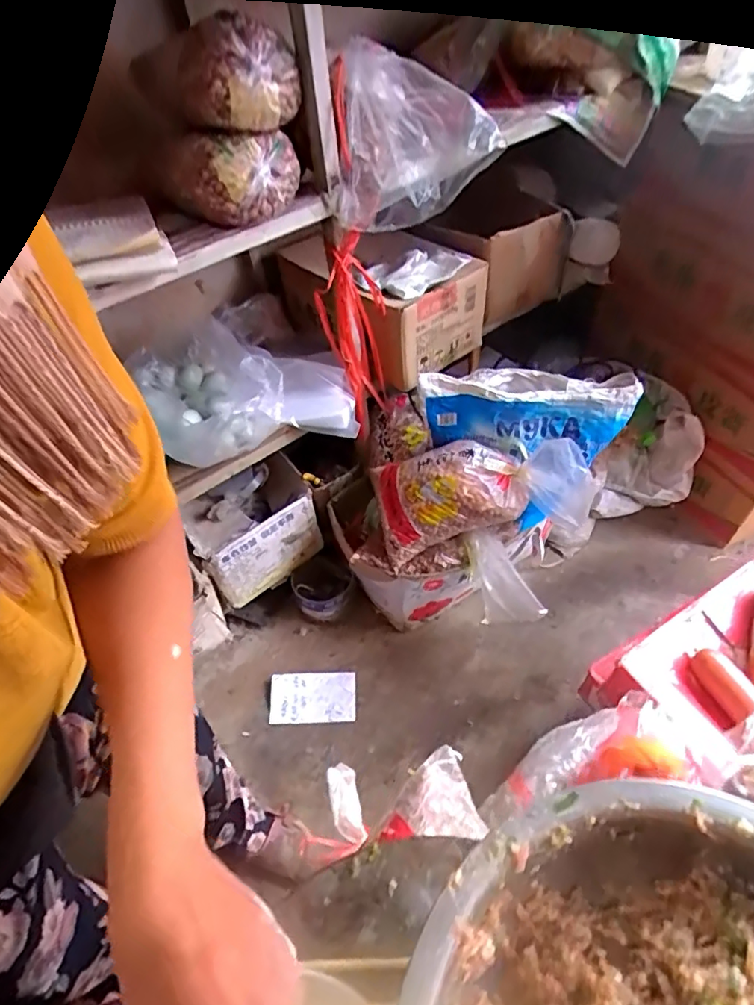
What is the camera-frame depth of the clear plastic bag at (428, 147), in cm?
79.3
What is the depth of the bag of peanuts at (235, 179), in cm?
74.9
